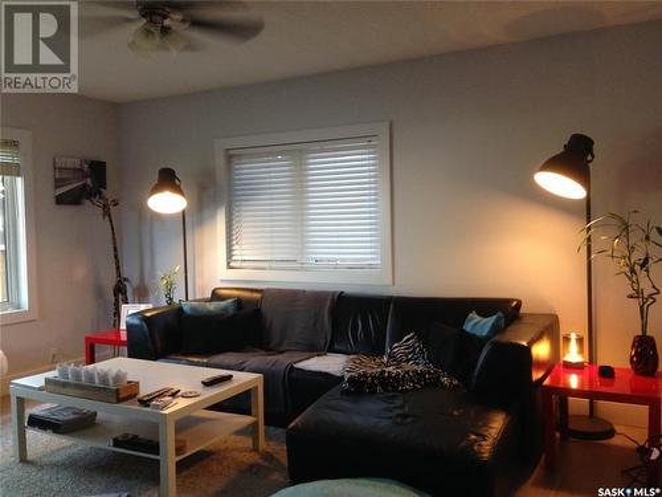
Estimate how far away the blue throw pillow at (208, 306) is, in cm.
390.4
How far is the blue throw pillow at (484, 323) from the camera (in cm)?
302.1
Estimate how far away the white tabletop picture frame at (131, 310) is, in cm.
438.7
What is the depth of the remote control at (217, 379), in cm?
280.9
